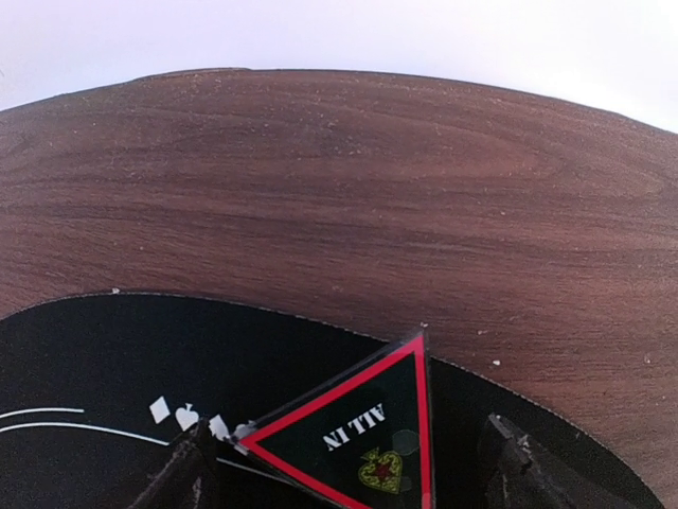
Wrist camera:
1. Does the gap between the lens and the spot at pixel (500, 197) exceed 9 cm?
yep
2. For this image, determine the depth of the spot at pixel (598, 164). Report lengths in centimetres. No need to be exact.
It's roughly 14 cm from the lens.
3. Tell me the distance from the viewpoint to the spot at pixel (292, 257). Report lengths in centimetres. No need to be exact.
Roughly 13 cm from the viewpoint.
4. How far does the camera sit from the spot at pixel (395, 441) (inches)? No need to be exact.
Roughly 4 in.
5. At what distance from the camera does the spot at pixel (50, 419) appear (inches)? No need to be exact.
Approximately 4 in.
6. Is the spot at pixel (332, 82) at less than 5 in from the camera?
nope
